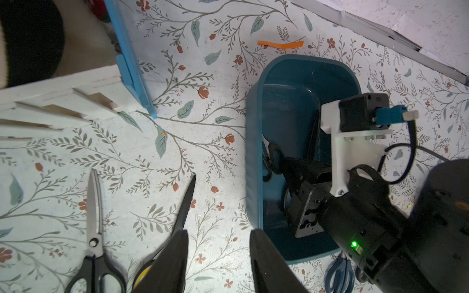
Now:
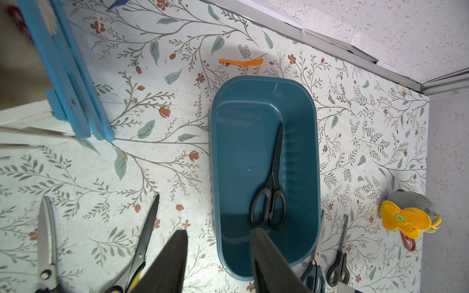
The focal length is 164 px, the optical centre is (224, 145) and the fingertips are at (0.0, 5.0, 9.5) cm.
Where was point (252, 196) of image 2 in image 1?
[285, 183]
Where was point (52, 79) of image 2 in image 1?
[120, 44]
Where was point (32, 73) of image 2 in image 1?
[89, 44]
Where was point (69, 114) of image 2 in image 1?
[135, 81]
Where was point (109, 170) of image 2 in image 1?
[150, 147]
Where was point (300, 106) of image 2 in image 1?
[342, 92]
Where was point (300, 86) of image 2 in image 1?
[346, 67]
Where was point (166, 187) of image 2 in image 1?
[202, 168]
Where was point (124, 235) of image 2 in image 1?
[163, 211]
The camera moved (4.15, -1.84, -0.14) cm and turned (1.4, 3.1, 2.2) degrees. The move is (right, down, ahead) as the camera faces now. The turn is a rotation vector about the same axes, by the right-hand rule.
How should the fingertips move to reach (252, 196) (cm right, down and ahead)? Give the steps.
Same point in image 1: (285, 183)
Lens distortion: small
Without the rotation = (285, 183) rotated by (-1.4, -3.1, -2.2) degrees = (277, 184)
Disparity in x = 277 - 252 = 25 px
Pixels from centre = 277 - 224 = 53 px
Depth = (focal length × move right - pixels from centre × move ahead) / disparity = (164 × 4.15 - 53 × (-0.14)) / 25 = (680.6 - (-7.42)) / 25 = 688.02 / 25 = 27.5 cm
Right of the camera ≈ 4.6 cm
Down from the camera ≈ 8.0 cm
From the fingertips = (right, down, depth) - fingertips = (4.6, 8.0, 27.5) - (0.0, 5.0, 9.5) = (4.6, 3.0, 18.0) cm
Would the fingertips close on that exact spot? no
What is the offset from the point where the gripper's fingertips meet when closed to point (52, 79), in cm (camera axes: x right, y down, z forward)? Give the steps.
Same point in image 1: (120, 44)
Lens distortion: small
Without the rotation = (120, 44) rotated by (-1.4, -3.1, -2.2) degrees = (105, 50)
Disparity in x = 105 - 52 = 53 px
Pixels from centre = 105 - 224 = -119 px
Depth = (focal length × move right - pixels from centre × move ahead) / disparity = (164 × 4.15 - (-119) × (-0.14)) / 53 = (680.6 - 16.66) / 53 = 663.94 / 53 = 12.5 cm
Right of the camera ≈ -13.1 cm
Down from the camera ≈ -4.7 cm
From the fingertips = (right, down, depth) - fingertips = (-13.1, -4.7, 12.5) - (0.0, 5.0, 9.5) = (-13.1, -9.7, 3.0) cm
Would the fingertips close on that exact spot? no
